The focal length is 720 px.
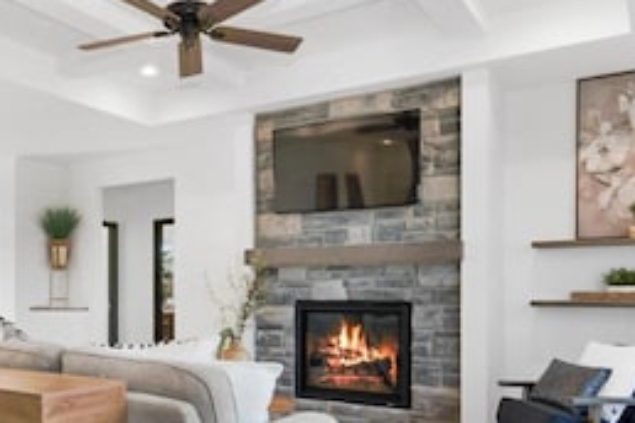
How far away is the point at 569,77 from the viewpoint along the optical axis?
586 centimetres

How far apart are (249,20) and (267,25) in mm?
130

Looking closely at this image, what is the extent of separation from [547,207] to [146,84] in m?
3.43

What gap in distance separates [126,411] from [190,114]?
4640 mm

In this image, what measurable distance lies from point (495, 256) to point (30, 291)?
4911 mm

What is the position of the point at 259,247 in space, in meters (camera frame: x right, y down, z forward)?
(-0.53, 0.32, 6.34)

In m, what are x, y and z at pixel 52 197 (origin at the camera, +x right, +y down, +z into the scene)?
(-3.10, -0.17, 8.13)

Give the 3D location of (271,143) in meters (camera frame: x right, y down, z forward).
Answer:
(-0.43, -0.56, 6.38)

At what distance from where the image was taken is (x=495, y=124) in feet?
19.1

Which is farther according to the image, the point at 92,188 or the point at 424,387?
the point at 92,188

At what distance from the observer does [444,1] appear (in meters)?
4.82

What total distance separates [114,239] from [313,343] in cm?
402

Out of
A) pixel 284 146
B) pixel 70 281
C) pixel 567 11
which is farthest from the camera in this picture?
pixel 70 281

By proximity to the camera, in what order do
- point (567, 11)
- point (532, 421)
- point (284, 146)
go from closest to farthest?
point (532, 421)
point (567, 11)
point (284, 146)

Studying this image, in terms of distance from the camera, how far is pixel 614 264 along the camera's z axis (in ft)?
18.6

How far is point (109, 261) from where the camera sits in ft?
29.1

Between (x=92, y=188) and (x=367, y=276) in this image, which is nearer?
(x=367, y=276)

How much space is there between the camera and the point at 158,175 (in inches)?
299

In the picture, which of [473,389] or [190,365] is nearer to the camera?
[190,365]

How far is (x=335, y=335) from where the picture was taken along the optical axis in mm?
6022

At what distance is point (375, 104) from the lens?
19.8 ft

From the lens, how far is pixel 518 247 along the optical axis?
19.5ft

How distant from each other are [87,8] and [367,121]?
2413 millimetres
